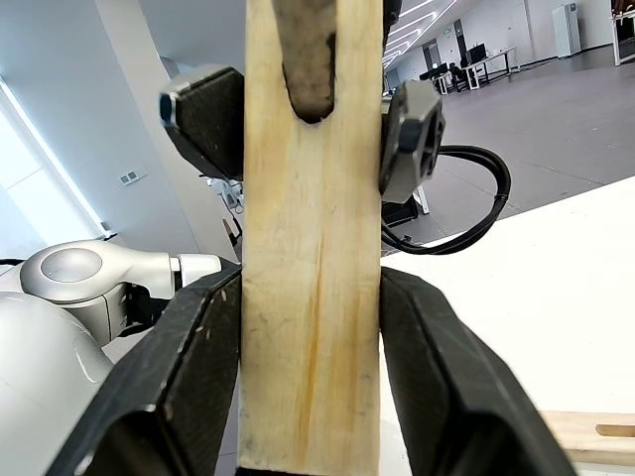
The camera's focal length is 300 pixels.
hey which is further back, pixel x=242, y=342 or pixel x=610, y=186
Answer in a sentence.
Out of pixel x=242, y=342 and pixel x=610, y=186, the one further from the camera is pixel x=610, y=186.
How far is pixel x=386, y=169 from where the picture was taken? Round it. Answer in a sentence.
The distance from the camera to pixel x=386, y=169 is 3 inches.
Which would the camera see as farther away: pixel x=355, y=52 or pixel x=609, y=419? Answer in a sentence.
Of pixel x=355, y=52 and pixel x=609, y=419, the more distant from the viewpoint is pixel x=609, y=419.
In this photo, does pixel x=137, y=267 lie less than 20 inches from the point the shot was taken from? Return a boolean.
True
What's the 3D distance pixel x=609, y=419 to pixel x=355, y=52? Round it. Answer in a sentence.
The 3D distance between pixel x=609, y=419 and pixel x=355, y=52 comes to 15 inches.
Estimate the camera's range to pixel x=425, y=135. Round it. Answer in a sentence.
The camera is separated from pixel x=425, y=135 by 3 inches.
